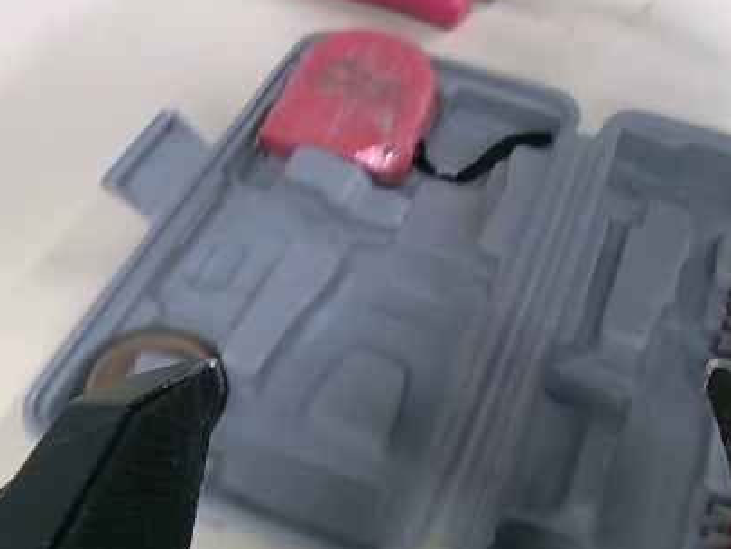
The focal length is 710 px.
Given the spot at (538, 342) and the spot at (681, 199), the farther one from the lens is the spot at (681, 199).
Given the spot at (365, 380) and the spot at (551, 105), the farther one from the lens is the spot at (551, 105).
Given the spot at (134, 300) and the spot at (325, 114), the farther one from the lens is the spot at (325, 114).
